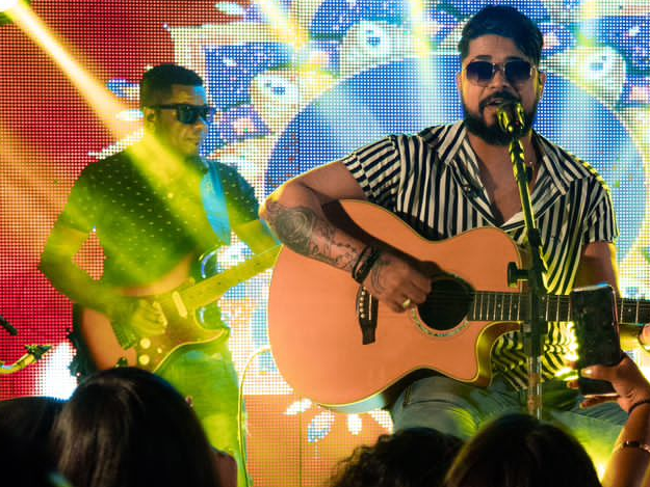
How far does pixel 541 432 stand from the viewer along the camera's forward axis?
2267 millimetres

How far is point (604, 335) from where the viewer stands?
153 inches

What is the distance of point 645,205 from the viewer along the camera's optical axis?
26.2ft

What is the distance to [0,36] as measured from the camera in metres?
8.24

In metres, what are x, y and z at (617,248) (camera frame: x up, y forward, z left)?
(-0.02, 7.97, -1.57)

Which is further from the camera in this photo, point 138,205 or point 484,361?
point 138,205

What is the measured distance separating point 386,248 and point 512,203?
534 mm

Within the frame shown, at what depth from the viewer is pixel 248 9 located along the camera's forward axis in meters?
8.24

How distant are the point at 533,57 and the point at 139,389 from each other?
354 centimetres

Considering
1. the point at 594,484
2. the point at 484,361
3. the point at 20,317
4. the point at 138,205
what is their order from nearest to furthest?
the point at 594,484, the point at 484,361, the point at 138,205, the point at 20,317

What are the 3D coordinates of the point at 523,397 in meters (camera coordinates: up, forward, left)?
(-0.55, 5.30, -0.71)

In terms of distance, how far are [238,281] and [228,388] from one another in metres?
0.47

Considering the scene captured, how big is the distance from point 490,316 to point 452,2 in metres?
3.27

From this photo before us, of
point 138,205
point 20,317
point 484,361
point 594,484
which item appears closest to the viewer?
point 594,484

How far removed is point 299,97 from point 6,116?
155cm

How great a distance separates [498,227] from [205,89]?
9.74ft

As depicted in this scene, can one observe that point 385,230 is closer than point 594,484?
No

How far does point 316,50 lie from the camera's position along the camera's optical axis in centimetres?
819

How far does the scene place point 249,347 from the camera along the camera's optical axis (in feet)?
25.9

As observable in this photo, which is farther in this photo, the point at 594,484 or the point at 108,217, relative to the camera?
the point at 108,217

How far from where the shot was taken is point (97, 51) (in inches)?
323

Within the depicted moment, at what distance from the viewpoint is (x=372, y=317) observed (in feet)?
18.3

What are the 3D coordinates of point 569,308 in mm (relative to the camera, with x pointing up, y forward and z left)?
(-220, 5007, -824)
